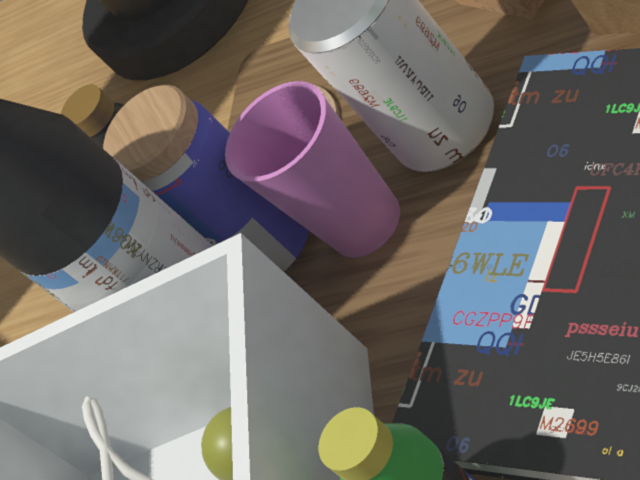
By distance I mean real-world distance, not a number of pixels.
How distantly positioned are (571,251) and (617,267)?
0.097 feet

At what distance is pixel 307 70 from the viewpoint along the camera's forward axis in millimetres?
991

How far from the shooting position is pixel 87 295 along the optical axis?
782 millimetres

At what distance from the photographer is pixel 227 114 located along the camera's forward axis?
1.018 meters

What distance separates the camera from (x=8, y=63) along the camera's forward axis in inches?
47.83

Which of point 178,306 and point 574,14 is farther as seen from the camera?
point 574,14

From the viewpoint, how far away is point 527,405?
73.0 centimetres

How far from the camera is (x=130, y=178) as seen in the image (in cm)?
78.6

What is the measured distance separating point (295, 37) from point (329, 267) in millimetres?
143

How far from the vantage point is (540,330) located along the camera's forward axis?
0.750 meters

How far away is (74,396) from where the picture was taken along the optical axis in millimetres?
832

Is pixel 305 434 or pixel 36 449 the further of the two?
pixel 36 449

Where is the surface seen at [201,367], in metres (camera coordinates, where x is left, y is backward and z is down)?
(0.064, -0.819, 0.069)

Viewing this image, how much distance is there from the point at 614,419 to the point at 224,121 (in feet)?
1.338

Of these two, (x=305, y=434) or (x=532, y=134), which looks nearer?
(x=305, y=434)

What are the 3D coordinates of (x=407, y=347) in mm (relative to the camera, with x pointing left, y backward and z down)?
(-47, -814, 57)
